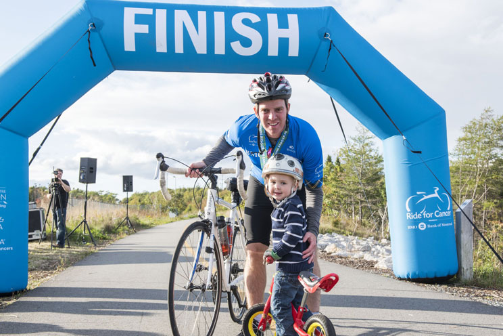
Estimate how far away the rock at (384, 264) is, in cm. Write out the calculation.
Edges: (374, 266), (392, 266)
True span ~ 32.1 cm
Apparent span = 392 - 374 = 18 px
Focal length ~ 400 px
Depth = focal length * true span / apparent span = 400 * 32.1 / 18 = 713.3 cm
